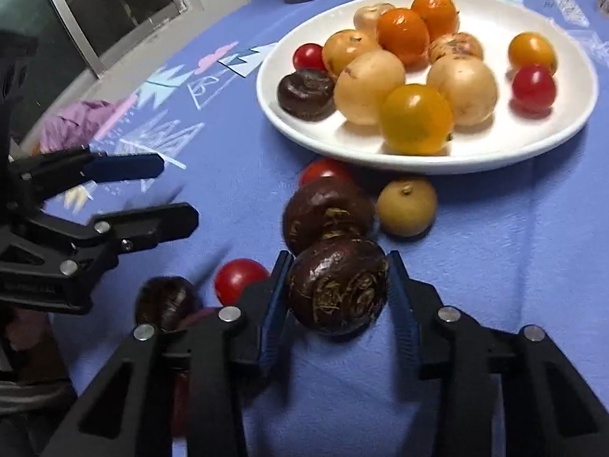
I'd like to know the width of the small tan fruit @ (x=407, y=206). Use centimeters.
2.8 cm, roughly.

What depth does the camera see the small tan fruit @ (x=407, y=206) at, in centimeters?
It's roughly 12.0 cm from the lens.

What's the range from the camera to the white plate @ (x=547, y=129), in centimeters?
I'd say 13.6 cm.

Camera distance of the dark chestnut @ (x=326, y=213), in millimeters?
It's roughly 116 mm from the lens.

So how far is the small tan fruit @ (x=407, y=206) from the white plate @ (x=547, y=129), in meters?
Around 0.105 m, point to point.

